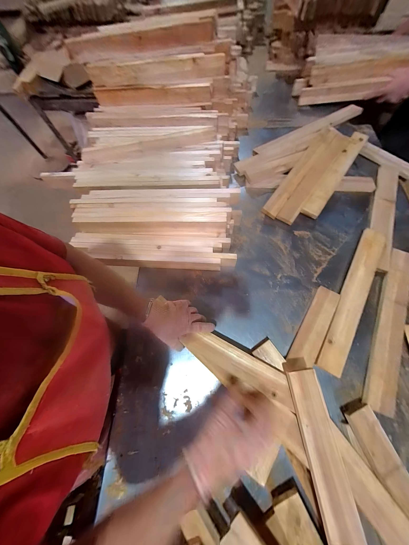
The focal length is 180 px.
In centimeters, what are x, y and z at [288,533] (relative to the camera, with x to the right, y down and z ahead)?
(17.0, 53.0, 37.1)

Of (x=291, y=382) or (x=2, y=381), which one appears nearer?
(x=2, y=381)

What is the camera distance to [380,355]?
49.7 cm

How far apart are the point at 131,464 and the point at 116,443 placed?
5.8 centimetres

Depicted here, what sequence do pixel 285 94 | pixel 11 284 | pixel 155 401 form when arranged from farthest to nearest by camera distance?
pixel 285 94 → pixel 155 401 → pixel 11 284

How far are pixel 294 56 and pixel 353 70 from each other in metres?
0.476

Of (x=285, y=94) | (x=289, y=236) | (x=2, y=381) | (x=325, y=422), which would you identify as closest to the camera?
(x=2, y=381)

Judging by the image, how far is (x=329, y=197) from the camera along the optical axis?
687 millimetres

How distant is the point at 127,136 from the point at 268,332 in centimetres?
89.8

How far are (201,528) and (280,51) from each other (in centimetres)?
200.1

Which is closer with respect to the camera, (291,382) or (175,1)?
(291,382)

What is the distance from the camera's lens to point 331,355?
495 millimetres

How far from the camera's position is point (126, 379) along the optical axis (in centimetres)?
51.7

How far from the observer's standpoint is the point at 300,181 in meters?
0.710

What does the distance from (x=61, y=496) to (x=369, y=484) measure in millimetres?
539

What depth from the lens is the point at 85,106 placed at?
114.7cm

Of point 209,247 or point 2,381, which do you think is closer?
point 2,381

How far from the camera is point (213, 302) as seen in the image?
58.4cm

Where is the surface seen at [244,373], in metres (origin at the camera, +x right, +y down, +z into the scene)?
(0.096, 0.243, 0.440)

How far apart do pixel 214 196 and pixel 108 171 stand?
0.416m

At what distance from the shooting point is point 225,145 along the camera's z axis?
76.6 centimetres

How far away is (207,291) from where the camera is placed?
1.960 feet

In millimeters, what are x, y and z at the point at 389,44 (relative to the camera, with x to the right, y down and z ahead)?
(801, -987, 792)
